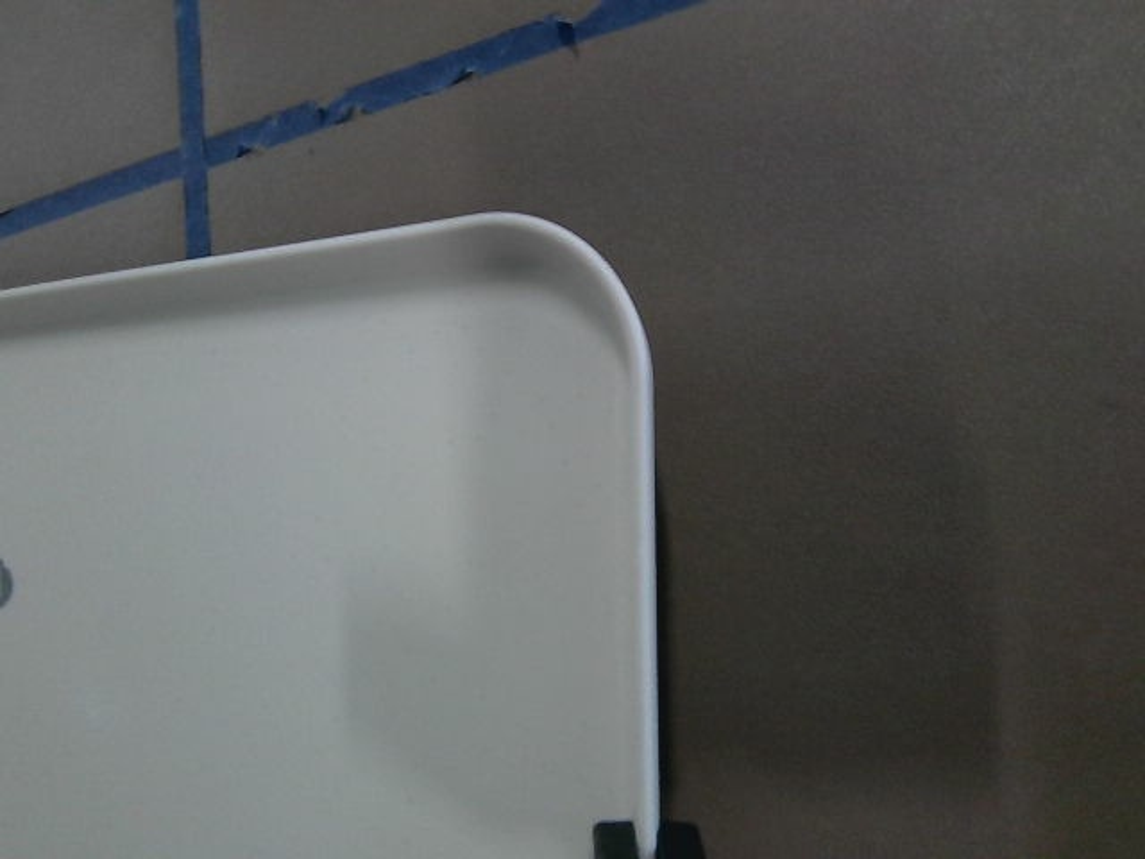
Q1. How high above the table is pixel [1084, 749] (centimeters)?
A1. 0.0 cm

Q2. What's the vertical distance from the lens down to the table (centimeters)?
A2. 18.8 cm

